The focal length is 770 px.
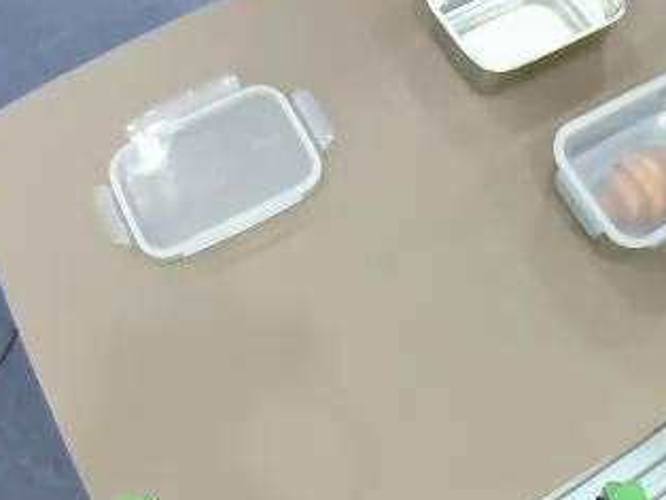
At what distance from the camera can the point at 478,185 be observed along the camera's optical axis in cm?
71.1

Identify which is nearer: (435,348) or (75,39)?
(435,348)

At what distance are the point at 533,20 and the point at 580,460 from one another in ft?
1.505

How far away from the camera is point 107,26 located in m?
1.900

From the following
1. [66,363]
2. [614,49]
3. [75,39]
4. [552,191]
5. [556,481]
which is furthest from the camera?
[75,39]

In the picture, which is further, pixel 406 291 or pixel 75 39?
pixel 75 39

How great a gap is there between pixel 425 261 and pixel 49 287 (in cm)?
34.9

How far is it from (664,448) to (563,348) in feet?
0.704

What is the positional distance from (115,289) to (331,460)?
25.0cm

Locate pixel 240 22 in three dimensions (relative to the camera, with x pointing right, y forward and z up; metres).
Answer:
(-0.099, 0.785, 0.240)

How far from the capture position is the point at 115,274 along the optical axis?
2.268 feet

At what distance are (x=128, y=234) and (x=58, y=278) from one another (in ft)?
0.259

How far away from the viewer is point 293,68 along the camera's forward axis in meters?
0.762

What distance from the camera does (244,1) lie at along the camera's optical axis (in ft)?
2.608

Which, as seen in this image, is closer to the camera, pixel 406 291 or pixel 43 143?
pixel 406 291

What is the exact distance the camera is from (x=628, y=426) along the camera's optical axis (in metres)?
0.625

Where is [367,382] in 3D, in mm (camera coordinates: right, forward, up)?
(29, 648, -113)

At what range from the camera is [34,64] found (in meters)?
1.868

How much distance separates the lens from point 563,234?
27.21 inches

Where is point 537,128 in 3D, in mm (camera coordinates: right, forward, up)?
(199, 732, 121)

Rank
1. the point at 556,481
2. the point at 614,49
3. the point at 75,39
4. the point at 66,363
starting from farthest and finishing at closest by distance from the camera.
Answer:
the point at 75,39 > the point at 614,49 > the point at 66,363 > the point at 556,481

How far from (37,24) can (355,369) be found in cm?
166.4

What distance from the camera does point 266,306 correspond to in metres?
0.675
